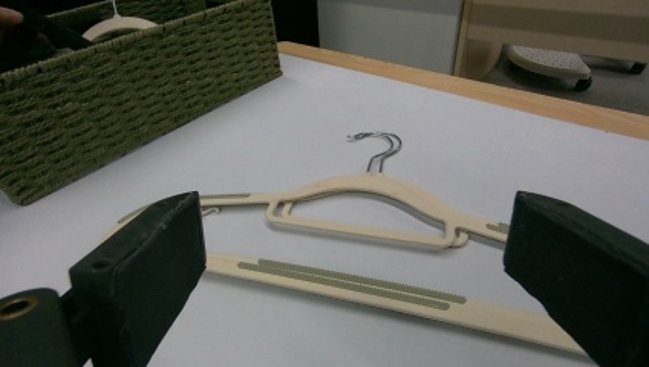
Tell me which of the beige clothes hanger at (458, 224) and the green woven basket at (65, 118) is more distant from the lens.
The green woven basket.

